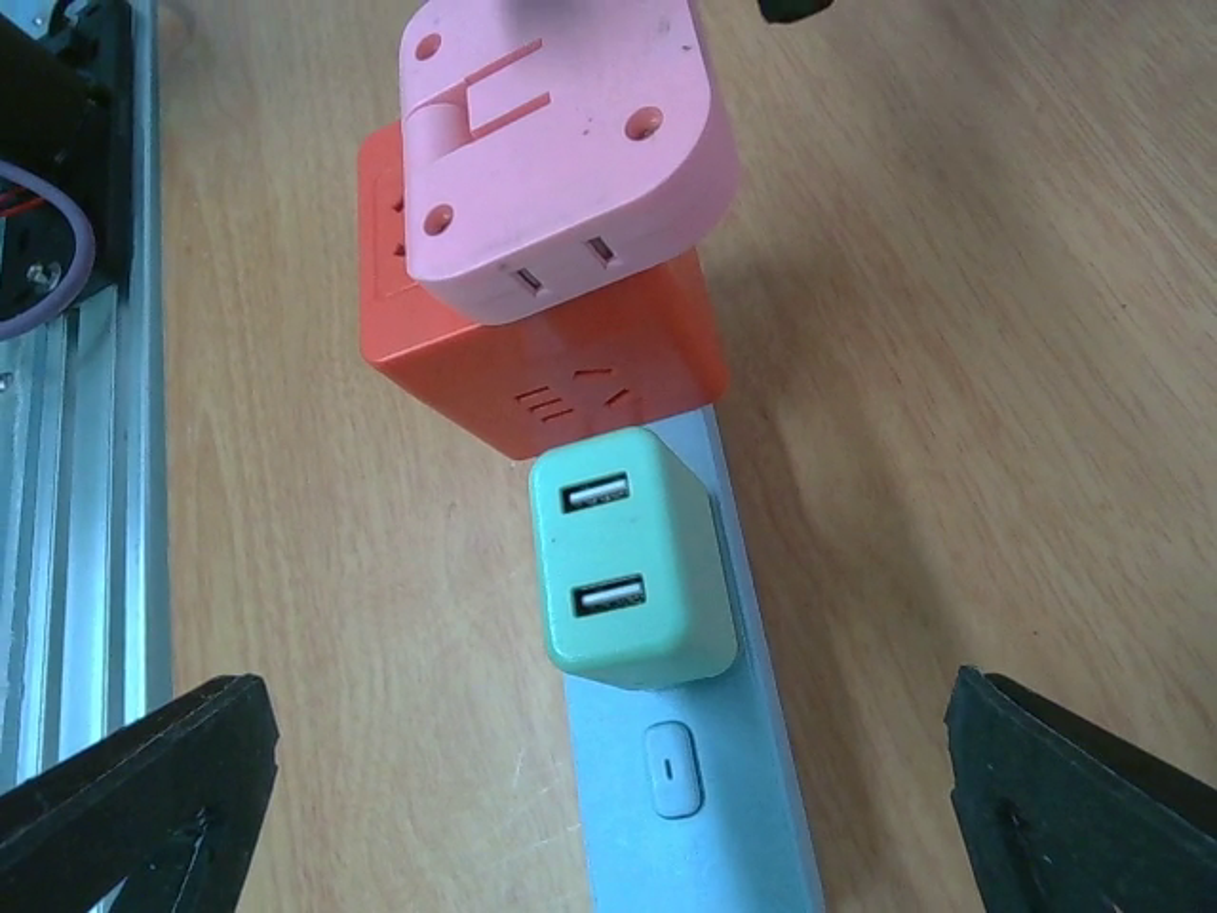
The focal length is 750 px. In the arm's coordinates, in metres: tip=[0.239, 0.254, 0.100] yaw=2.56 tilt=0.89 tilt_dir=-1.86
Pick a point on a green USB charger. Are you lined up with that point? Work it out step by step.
Green USB charger: pixel (628, 571)
Spot straight below the gripper: (713, 731)
Error right in the image ≈ -0.003 m
Error up in the image ≈ 0.023 m
Image right, in the arm's axes = (cos(yaw), sin(yaw)) = (cos(2.56), sin(2.56)) = (-0.836, 0.549)
Image up, in the arm's axes = (-sin(yaw), cos(yaw)) = (-0.549, -0.836)
Move = error right × image right + error up × image up = -0.003 × (-0.836, 0.549) + 0.023 × (-0.549, -0.836) = (-0.010, -0.021) m
Target = tip + move = (0.239, 0.254) + (-0.010, -0.021) = (0.229, 0.233) m
Distance to move = √((-0.010)² + (-0.021)²) = 0.023 m
Lined up (within 0.02 m)? 0.023 ≥ 0.02, so no
